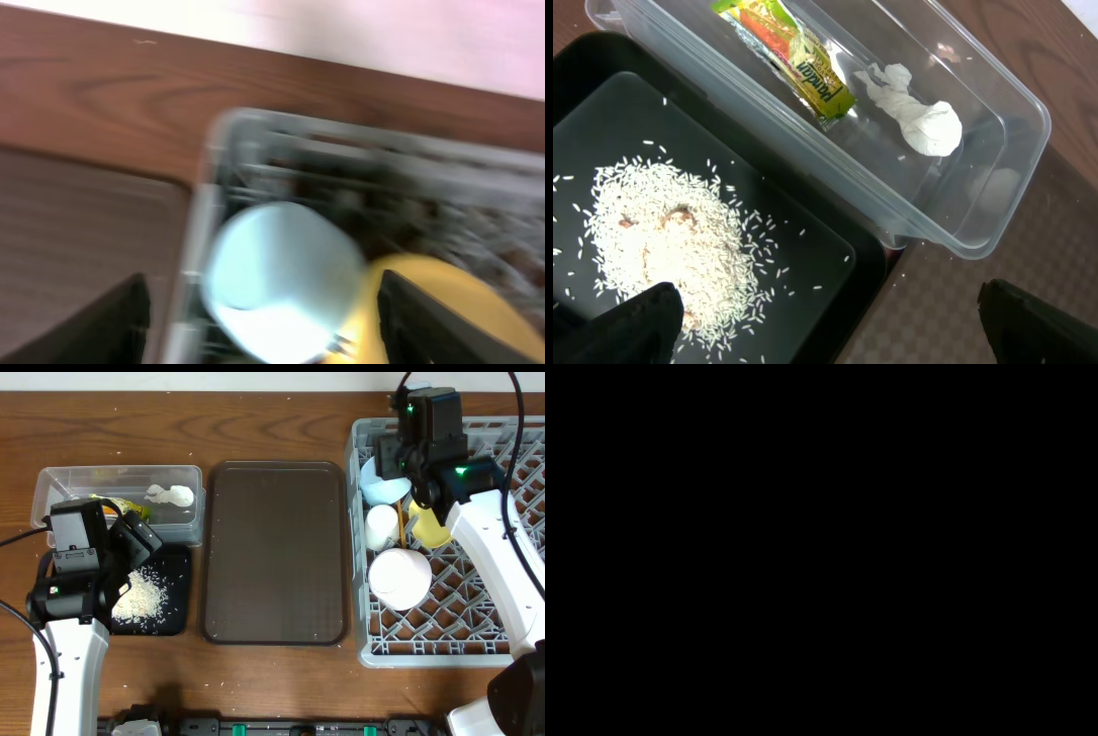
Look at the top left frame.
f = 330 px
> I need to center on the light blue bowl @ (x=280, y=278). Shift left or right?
right
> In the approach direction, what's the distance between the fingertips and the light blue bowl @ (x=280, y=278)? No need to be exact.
around 9cm
